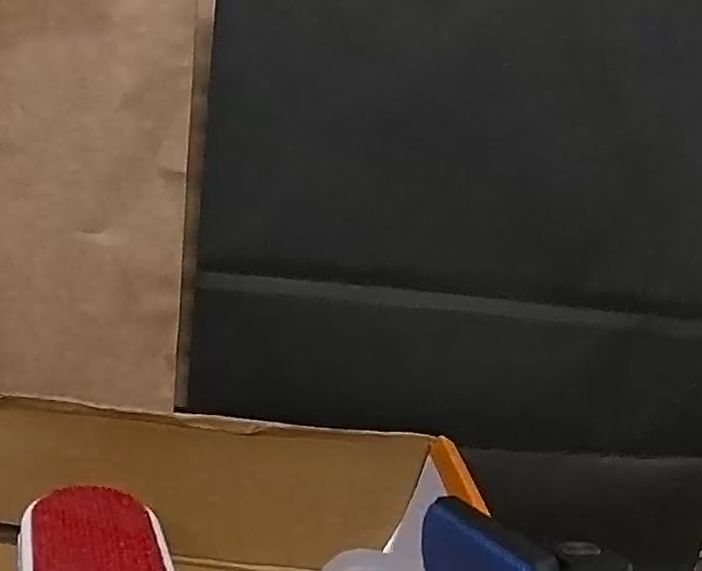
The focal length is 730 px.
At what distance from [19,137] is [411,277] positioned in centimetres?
18.9

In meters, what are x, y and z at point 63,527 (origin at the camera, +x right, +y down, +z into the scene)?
(-0.104, 0.090, 0.246)

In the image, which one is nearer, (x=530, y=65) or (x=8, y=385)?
(x=530, y=65)

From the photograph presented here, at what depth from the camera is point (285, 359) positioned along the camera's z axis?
0.953 feet

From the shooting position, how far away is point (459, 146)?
0.942 feet

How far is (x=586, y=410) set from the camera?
303 mm

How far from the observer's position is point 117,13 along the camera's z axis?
0.312m

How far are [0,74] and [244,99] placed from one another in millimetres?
131

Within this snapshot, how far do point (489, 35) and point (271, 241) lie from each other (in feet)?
0.402

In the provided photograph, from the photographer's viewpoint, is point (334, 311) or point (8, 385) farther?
point (8, 385)

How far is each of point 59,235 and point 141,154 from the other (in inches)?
2.07

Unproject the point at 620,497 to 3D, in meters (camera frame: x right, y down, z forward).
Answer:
(0.126, 0.092, 0.309)

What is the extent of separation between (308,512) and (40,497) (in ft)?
0.357

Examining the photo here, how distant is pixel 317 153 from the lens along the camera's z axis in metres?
0.283

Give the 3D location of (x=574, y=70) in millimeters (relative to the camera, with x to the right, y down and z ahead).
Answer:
(95, -87, 285)

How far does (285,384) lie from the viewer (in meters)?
0.292

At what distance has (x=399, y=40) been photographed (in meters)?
0.281

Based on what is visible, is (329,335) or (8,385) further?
(8,385)

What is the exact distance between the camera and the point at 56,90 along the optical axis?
0.311 metres

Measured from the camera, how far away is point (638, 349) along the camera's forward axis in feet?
0.986

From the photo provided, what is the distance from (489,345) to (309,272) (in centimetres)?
7.9
